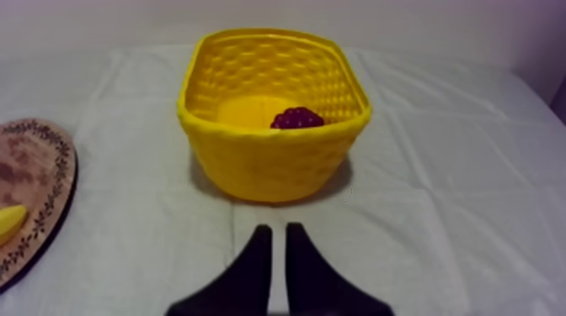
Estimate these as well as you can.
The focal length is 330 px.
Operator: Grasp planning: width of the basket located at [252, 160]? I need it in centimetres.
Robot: about 16.7 centimetres
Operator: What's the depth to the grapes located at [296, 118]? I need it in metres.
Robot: about 0.367 metres
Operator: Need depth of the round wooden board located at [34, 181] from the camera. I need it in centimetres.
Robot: about 31.1 centimetres
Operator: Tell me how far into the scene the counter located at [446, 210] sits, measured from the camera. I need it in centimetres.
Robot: about 35.5 centimetres
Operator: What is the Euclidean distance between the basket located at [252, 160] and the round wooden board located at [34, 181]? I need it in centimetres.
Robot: about 28.6 centimetres
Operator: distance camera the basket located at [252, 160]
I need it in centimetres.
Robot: about 27.8 centimetres
